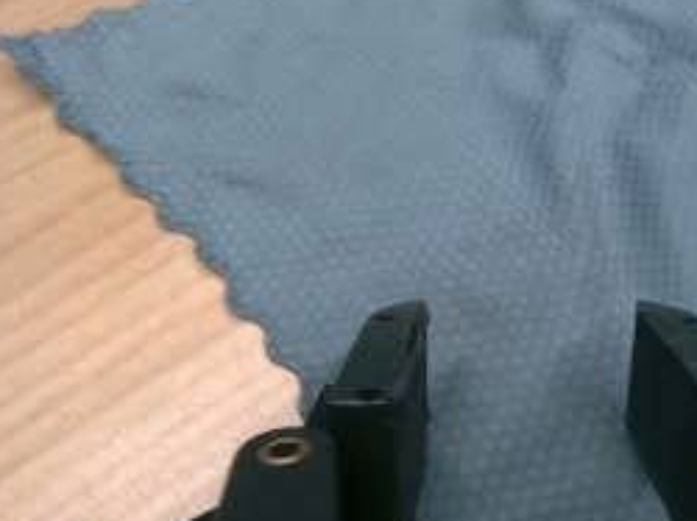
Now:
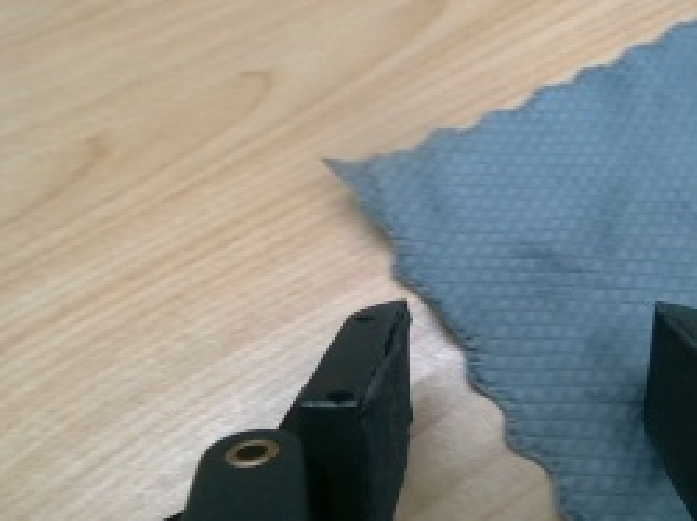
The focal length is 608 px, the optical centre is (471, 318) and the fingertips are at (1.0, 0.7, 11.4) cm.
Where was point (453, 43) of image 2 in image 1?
out of view
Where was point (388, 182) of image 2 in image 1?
[50, 52]
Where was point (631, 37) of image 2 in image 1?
out of view
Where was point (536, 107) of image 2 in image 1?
out of view
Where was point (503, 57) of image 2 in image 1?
out of view
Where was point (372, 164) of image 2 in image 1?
[33, 37]
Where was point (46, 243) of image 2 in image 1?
out of view
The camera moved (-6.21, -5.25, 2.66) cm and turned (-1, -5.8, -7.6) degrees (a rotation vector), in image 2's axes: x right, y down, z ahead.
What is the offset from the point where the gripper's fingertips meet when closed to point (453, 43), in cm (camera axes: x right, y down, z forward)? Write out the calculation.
In image 1: out of view, so can't triangulate
Estimated depth ≈ 15.4 cm
Right of the camera = (x - centre x) * depth / focal length = (453 - 471) * 15.4 / 608 = -0.5 cm
Down from the camera = (y - centre y) * depth / focal length = (43 - 318) * 15.4 / 608 = -7.0 cm
Offset = (right, down, depth) - fingertips = (-0.5, -7.0, 15.4) - (1.0, 0.7, 11.4) = (-1.5, -7.7, 4.0) cm
Between the fingers? no
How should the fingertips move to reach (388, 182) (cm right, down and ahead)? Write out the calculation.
In image 1: (50, 52)
Lens distortion: small
Without the rotation = (50, 52) rotated by (1, 5.8, 7.6) degrees = (169, 8)
Shift in x = 169 - 388 = -219 px
Pixels from centre = 169 - 471 = -302 px
Depth = (focal length * move right - pixels from centre * move ahead) / shift = (608 * (-6.21) - (-302) * 2.66) / (-219) = (-3775.68 - (-803.32)) / (-219) = -2972.36 / (-219) = 13.6 cm
Right of the camera = (x - centre x) * depth / focal length = (388 - 471) * 13.6 / 608 = -1.9 cm
Down from the camera = (y - centre y) * depth / focal length = (182 - 318) * 13.6 / 608 = -3.0 cm
Offset = (right, down, depth) - fingertips = (-1.9, -3.0, 13.6) - (1.0, 0.7, 11.4) = (-2.9, -3.7, 2.2) cm
Between the fingers? no
